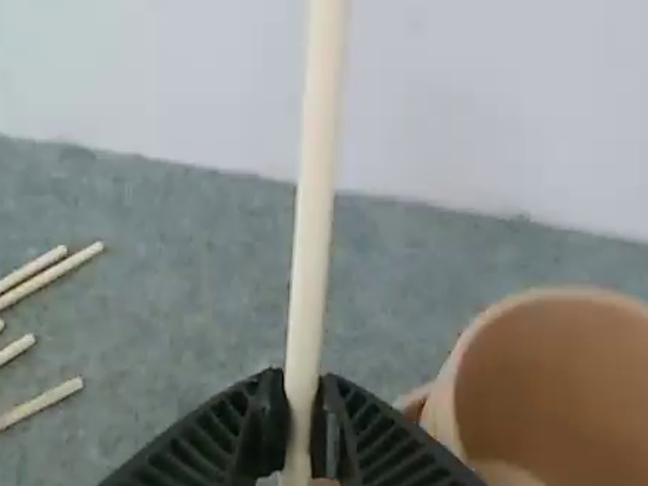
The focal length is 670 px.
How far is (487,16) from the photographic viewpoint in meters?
0.367

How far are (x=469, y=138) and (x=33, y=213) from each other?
0.882 feet

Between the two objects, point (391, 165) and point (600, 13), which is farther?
point (391, 165)

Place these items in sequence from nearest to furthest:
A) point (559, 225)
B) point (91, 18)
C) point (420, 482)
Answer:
1. point (420, 482)
2. point (91, 18)
3. point (559, 225)

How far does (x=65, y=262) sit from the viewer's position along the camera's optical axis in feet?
1.171

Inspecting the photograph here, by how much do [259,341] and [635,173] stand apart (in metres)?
0.276

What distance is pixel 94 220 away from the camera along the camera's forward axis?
0.381 metres

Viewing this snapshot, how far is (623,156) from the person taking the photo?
1.420ft

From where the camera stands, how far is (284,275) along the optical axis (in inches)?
14.80

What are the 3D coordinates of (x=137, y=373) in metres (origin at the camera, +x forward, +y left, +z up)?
(0.322, 0.090, -0.063)

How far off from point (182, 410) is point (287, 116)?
20.2 centimetres

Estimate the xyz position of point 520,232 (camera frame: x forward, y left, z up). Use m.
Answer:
(0.429, -0.127, 0.007)

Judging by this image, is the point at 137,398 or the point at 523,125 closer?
the point at 137,398

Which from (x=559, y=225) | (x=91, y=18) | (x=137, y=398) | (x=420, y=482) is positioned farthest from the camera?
(x=559, y=225)

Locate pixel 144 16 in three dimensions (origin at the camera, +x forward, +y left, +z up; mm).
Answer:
(385, 102, 129)

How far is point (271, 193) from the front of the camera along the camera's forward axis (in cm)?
41.9

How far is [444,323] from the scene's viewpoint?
0.371 metres

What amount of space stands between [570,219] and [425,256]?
138 mm

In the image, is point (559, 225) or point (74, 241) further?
point (559, 225)

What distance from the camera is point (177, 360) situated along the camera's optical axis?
0.330 m

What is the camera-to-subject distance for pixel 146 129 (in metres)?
0.440

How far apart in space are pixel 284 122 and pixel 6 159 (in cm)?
16.9

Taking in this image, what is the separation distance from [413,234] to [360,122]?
0.080 m
